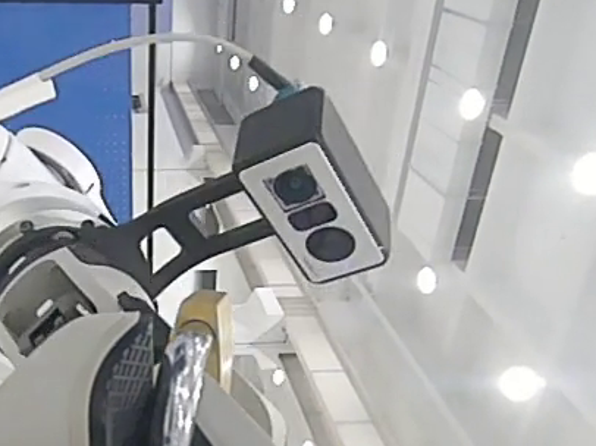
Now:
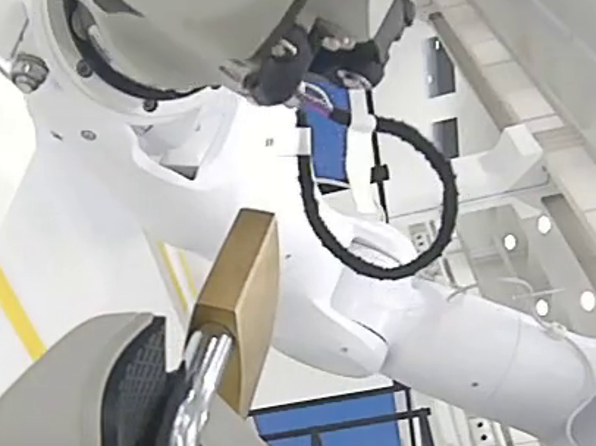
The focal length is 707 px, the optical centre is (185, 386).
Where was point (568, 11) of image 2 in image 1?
hidden
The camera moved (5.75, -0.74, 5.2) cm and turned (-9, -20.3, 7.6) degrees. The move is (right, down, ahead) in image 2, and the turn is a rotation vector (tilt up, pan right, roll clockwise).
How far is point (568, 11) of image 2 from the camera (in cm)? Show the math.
Match in image 1: hidden, so can't triangulate
Estimated depth ≈ 578.8 cm
